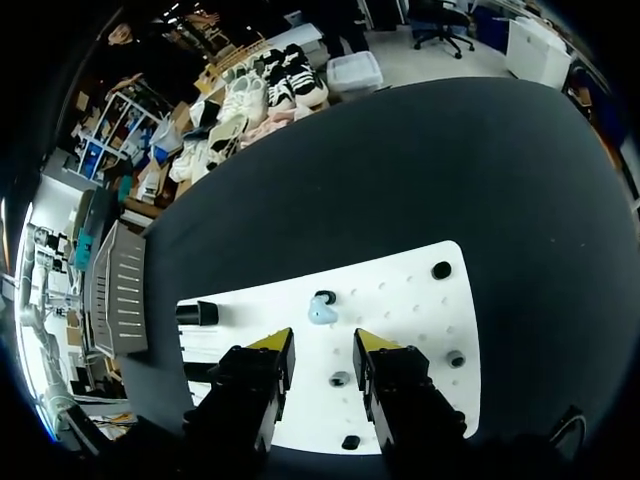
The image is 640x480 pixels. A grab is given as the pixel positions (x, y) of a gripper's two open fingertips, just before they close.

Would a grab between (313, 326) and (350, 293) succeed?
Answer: Yes

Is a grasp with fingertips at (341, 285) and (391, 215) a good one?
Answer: No

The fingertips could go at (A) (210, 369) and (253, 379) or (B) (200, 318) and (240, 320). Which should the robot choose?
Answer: B

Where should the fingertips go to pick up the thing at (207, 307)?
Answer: [[218, 279], [219, 347]]

